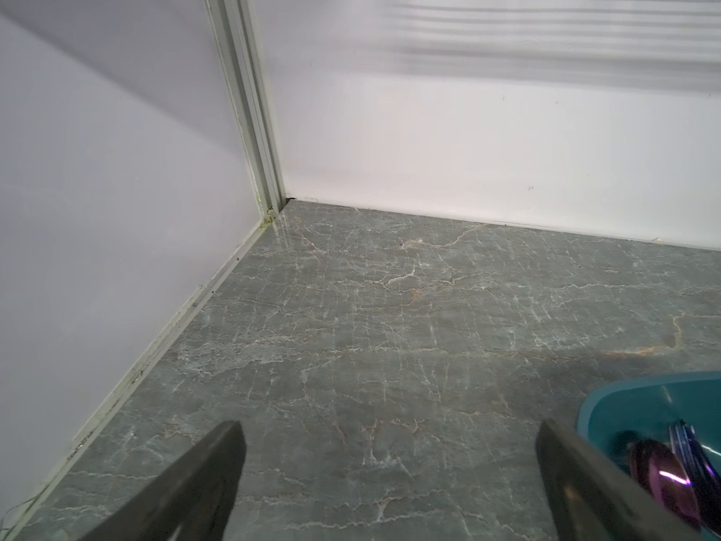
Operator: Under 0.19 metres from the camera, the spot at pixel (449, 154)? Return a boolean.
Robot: False
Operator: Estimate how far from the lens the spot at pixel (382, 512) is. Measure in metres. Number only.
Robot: 0.198
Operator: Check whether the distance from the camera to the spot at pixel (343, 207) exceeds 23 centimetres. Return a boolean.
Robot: True
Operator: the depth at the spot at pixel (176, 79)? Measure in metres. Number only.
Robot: 0.326
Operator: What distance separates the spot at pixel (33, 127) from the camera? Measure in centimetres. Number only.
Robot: 22.2
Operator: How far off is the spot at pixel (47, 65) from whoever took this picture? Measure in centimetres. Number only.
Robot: 22.5
